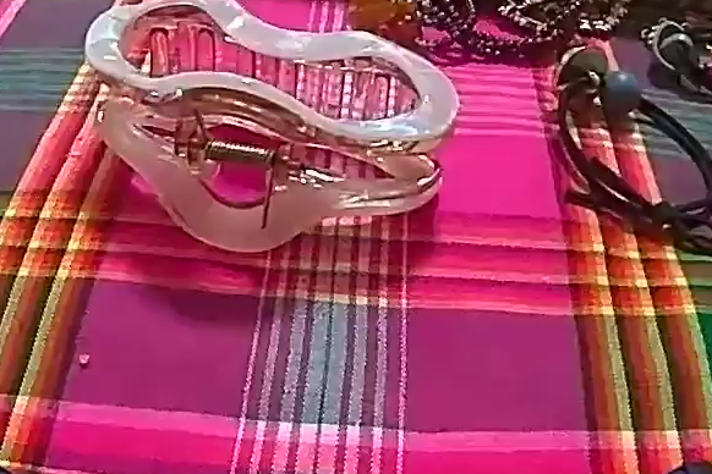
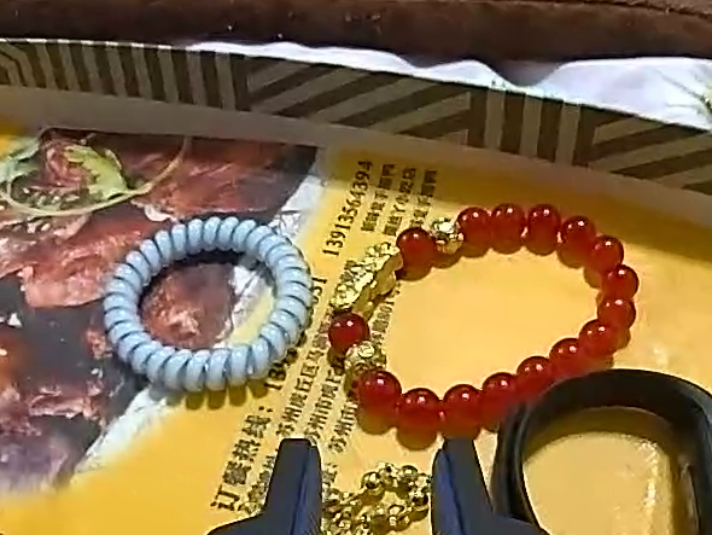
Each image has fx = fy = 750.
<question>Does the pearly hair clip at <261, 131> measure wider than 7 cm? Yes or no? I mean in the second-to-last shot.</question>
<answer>No</answer>
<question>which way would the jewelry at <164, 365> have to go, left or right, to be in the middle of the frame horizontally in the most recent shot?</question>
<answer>Right</answer>
